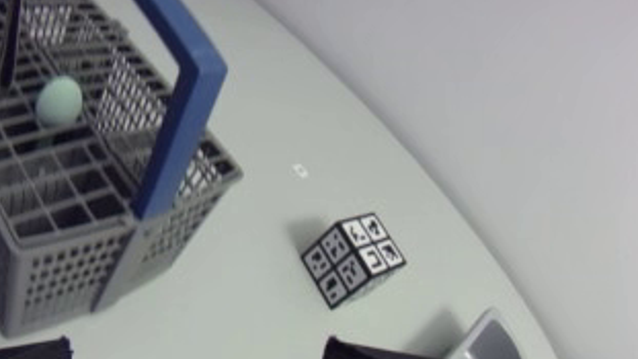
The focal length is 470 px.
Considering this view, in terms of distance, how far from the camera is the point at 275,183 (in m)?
0.49

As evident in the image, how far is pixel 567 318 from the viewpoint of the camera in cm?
65.7

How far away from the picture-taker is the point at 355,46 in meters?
0.76

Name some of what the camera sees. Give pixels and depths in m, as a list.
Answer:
- blue handle (189,105): 0.183 m

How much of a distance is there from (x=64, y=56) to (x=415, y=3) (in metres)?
0.56

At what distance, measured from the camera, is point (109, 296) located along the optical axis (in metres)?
0.27

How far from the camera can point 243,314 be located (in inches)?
14.12

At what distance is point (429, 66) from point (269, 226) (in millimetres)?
408

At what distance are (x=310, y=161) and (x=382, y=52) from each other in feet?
0.93

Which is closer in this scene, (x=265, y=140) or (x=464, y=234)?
(x=265, y=140)

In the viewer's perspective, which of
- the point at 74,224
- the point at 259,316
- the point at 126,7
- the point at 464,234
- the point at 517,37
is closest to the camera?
the point at 74,224

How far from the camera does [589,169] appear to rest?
1.964 ft

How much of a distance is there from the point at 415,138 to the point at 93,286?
593 mm

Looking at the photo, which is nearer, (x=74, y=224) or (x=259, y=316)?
(x=74, y=224)

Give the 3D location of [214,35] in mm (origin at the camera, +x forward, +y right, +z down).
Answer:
(644, -143, -211)

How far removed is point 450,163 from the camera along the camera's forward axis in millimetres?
723

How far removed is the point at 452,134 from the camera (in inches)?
28.04

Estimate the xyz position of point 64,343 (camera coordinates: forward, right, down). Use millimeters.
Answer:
(88, -56, 37)
